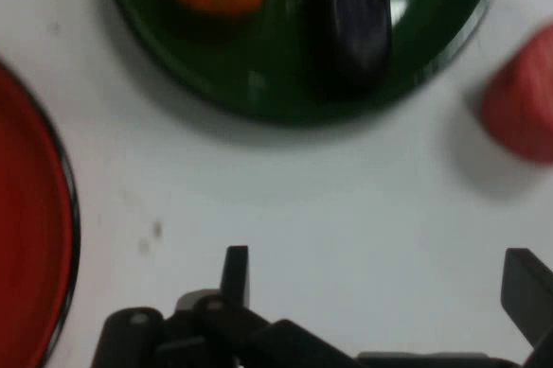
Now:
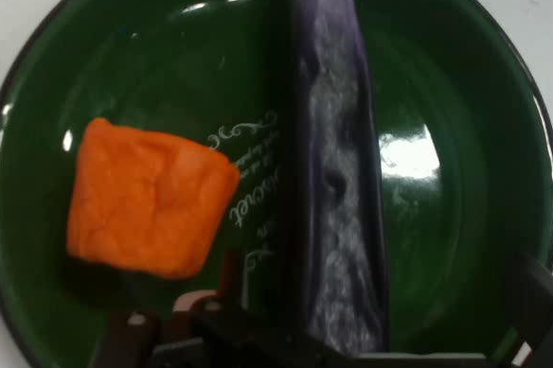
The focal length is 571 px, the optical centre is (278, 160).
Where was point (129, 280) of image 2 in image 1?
[207, 22]
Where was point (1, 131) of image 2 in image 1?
out of view
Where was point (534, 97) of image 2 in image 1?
out of view
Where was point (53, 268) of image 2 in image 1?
[156, 11]
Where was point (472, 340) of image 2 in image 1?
[451, 36]
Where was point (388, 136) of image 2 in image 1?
out of view
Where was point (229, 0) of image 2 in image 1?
out of view
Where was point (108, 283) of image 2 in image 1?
[193, 25]
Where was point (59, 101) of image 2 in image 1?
out of view
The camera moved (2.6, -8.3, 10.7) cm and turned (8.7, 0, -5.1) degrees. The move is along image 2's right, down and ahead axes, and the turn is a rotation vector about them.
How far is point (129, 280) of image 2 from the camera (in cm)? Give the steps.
Same point in image 1: (207, 22)
Lens distortion: small
Corrected for the turn = (207, 22) rotated by (-8.7, 0, 5.1) degrees = (217, 106)
Shift in y = 106 - 280 = -174 px
Pixels from centre = 106 - 160 = -54 px
Depth = (focal length × move down - pixels from centre × move ahead) / shift = (571 × (-8.3) - (-54) × 10.7) / (-174) = (-4739.3 - (-577.8)) / (-174) = -4161.5 / (-174) = 23.9 cm
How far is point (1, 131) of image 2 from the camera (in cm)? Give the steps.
Same point in image 1: out of view, so can't triangulate
Depth ≈ 21.9 cm
